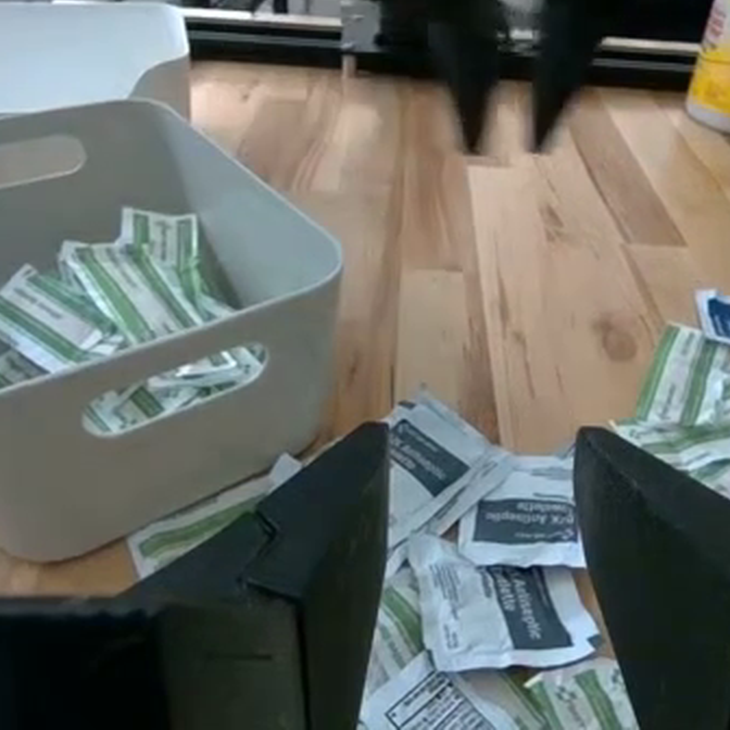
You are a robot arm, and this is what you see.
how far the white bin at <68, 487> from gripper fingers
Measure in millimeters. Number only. 161
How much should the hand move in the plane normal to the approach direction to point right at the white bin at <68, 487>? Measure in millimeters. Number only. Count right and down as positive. [-121, +58]
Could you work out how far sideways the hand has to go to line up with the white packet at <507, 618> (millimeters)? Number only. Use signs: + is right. +13
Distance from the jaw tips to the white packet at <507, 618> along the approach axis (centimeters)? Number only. 8.6
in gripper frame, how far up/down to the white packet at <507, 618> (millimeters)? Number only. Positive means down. +104
